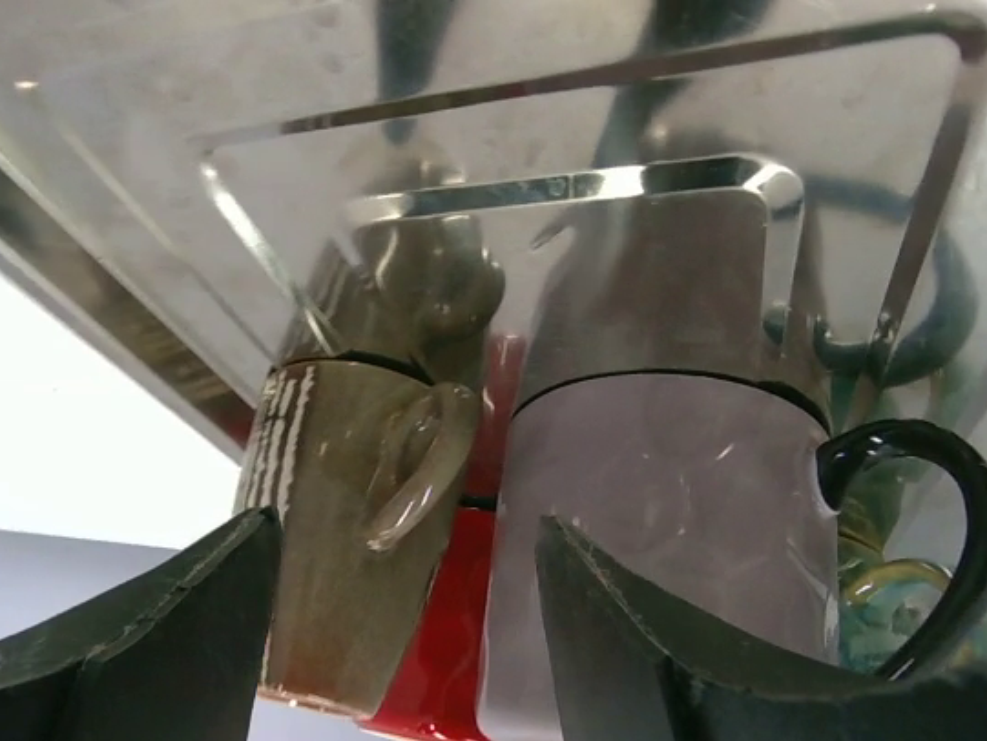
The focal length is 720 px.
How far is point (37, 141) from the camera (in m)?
0.14
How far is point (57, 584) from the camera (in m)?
0.52
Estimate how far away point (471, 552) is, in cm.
26.9
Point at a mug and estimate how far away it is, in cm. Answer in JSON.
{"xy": [356, 455], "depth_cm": 18.4}
